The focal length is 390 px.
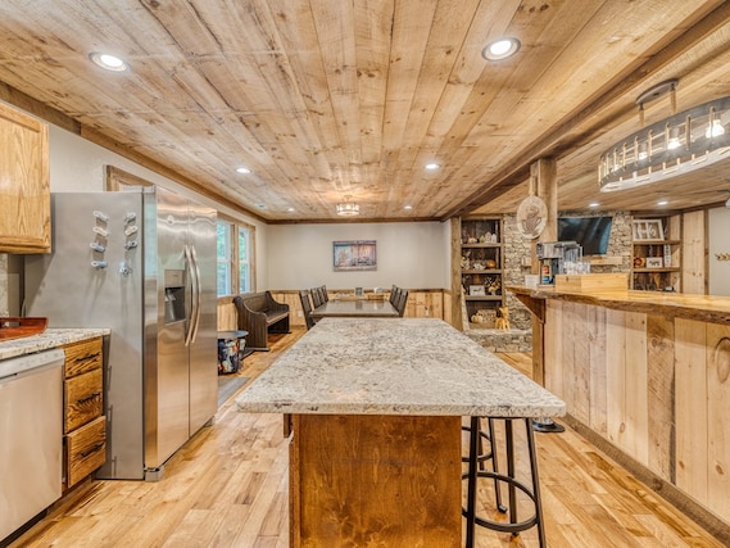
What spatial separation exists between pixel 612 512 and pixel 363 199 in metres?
4.93

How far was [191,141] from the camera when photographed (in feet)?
10.8

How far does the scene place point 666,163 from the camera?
6.65 feet

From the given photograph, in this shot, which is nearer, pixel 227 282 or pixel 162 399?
pixel 162 399

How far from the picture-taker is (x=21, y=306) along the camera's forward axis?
7.93 ft

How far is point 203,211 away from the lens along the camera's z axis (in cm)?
299

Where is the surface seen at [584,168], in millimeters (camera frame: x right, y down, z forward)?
(2394, -1152, 4281)

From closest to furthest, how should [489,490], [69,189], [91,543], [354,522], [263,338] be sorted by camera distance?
[354,522] → [91,543] → [489,490] → [69,189] → [263,338]

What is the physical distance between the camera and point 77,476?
6.92ft

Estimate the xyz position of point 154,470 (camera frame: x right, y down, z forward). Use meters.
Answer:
(-1.29, 1.20, 2.34)

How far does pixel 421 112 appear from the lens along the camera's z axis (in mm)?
2758

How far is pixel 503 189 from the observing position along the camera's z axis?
4.92 m

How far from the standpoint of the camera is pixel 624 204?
6842 millimetres

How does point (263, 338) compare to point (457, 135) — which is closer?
point (457, 135)

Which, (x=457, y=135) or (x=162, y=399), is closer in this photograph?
(x=162, y=399)

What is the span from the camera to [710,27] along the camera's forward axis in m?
1.71

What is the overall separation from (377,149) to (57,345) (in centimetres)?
280

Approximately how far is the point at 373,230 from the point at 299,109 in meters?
5.90

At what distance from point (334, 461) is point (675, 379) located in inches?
77.9

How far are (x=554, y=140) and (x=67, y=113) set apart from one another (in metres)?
3.62

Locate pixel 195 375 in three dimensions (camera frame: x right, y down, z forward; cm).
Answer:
(-125, 75, 283)

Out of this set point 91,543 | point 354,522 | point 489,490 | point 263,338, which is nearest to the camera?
point 354,522

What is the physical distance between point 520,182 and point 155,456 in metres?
4.37
